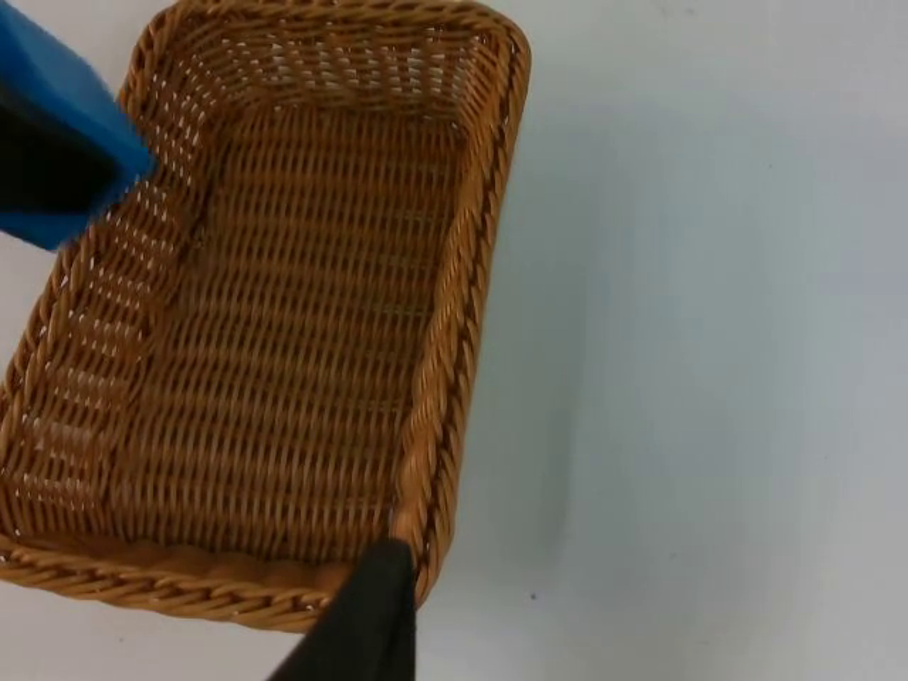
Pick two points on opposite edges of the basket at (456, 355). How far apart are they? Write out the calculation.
Actual size ~ 18.7 cm
Edge pixels: (56, 264), (479, 335)
Size in pixels = sqrt((479 - 56)**2 + (335 - 264)**2) = 429 px
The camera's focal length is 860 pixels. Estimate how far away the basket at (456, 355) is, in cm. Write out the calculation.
Distance = focal length * actual size / size in pixels = 860 * 18.7 / 429 = 37.5 cm
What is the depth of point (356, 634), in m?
0.088
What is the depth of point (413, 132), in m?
0.454
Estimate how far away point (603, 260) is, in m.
0.438
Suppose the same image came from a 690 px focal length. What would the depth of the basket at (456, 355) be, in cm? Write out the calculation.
Distance = focal length * actual size / size in pixels = 690 * 18.7 / 429 = 30.1 cm
